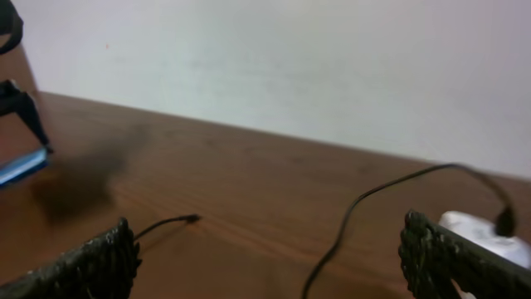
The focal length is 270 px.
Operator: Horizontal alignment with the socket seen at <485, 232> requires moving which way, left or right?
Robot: right
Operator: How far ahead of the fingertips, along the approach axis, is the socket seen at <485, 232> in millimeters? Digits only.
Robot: 156
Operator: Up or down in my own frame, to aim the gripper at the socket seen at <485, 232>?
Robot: down
